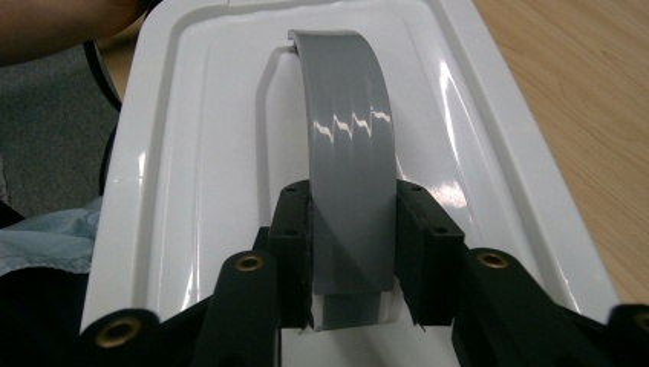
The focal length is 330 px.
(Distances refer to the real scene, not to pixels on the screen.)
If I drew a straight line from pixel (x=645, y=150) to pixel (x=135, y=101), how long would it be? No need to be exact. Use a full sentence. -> The real-world distance between pixel (x=645, y=150) and pixel (x=135, y=101) is approximately 391 millimeters.
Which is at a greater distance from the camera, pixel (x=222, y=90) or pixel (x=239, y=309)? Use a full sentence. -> From the camera's viewpoint, the farther of pixel (x=222, y=90) and pixel (x=239, y=309) is pixel (x=222, y=90).
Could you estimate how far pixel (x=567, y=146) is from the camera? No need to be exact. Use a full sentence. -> The depth of pixel (x=567, y=146) is 272 millimeters.
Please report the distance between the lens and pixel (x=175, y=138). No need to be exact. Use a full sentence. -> Measured from the camera, pixel (x=175, y=138) is 222 millimeters away.
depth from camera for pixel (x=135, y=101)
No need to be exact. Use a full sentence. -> In this image, the depth of pixel (x=135, y=101) is roughly 225 millimeters.
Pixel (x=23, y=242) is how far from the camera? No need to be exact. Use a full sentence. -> Pixel (x=23, y=242) lies at roughly 284 millimeters from the camera.
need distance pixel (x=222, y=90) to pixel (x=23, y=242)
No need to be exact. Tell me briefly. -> Straight-line distance, pixel (x=222, y=90) to pixel (x=23, y=242): 223 millimeters.
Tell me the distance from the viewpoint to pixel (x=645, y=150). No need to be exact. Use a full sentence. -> From where the picture was taken, pixel (x=645, y=150) is about 267 millimeters away.
